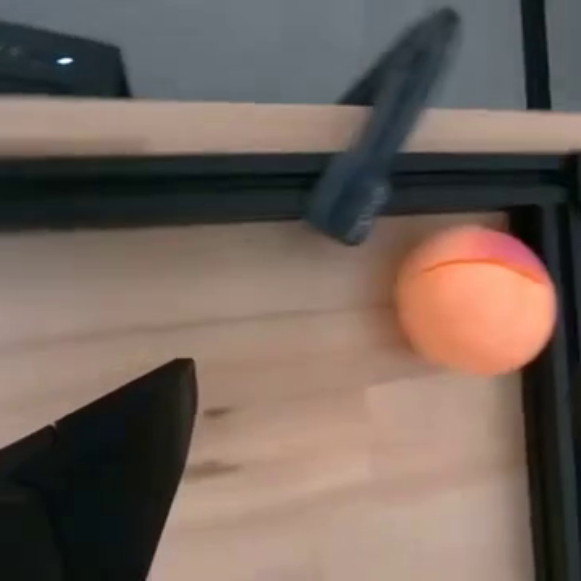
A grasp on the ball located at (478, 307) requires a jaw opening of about 53 millimeters.
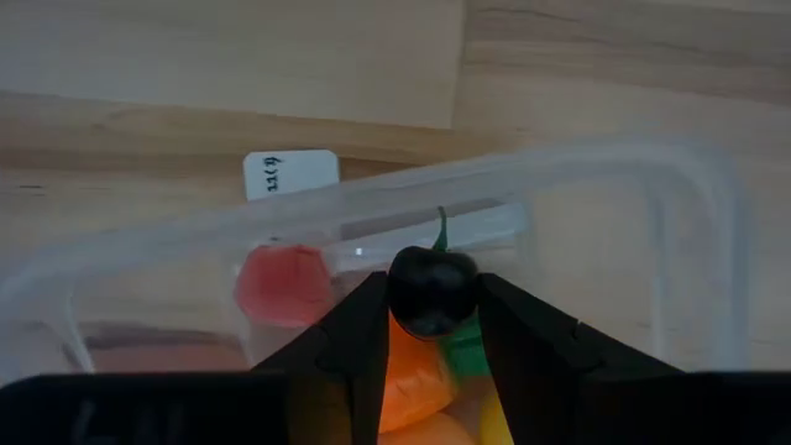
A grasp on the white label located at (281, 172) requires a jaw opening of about 15 millimeters.
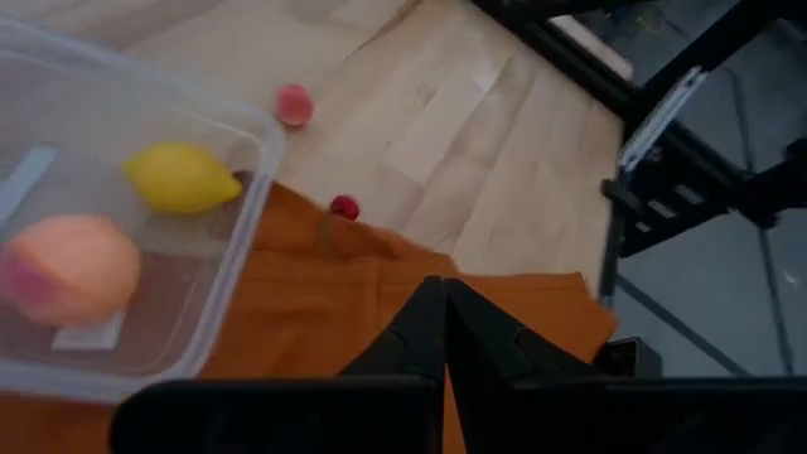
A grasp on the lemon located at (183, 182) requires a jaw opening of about 46 millimeters.
